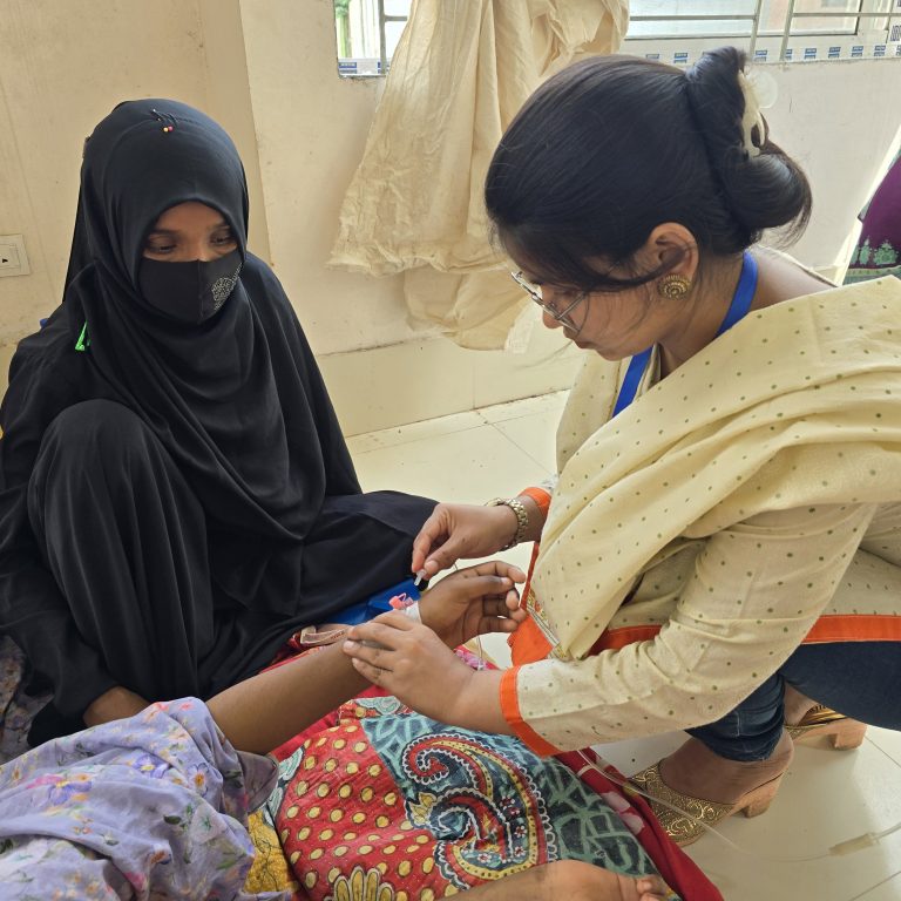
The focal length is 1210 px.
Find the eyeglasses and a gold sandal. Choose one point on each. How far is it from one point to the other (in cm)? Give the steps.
Eyeglasses: at (549, 306), depth ≈ 111.7 cm
Gold sandal: at (698, 805), depth ≈ 143.6 cm
Offset in the image plane ≈ 59.0 cm
Depth offset = 143.6 - 111.7 = 31.9 cm
Distance = sqrt(offset in the image plane^2 + depth offset^2) = sqrt(59.0^2 + 31.9^2) = 67.1 cm
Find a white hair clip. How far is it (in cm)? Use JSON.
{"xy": [753, 104], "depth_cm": 102.9}
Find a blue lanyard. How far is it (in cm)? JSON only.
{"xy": [726, 324], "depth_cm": 114.8}
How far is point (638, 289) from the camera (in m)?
1.075
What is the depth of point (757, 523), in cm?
109.5
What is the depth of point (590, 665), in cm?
120.8
